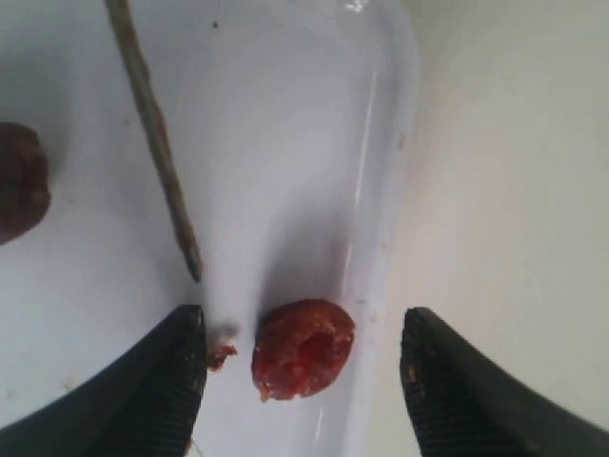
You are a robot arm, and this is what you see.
Can you measure the small red crumb located at (221,355) to the spot at (131,184), in millimeters? Return JSON.
=> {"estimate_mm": 53}
Give the depth of the small red crumb located at (221,355) relative to the camera. [millimeters] Return JSON.
=> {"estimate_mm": 131}
camera distance: the spot at (489,198) less than the spot at (87,321)? Return JSON.
=> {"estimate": false}
how far is the spot at (87,321) from the spot at (489,198) in real life
[millimeters] Return JSON.
=> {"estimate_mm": 135}
Tell me the distance from the camera to the spot at (108,130). [millimeters] Return JSON.
=> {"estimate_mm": 118}
I want the one farther from the camera, the spot at (39,41) or the spot at (430,163). Return JSON.
=> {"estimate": "spot at (430,163)"}
Range to the spot at (71,275), in millimeters? Return JSON.
=> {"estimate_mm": 116}
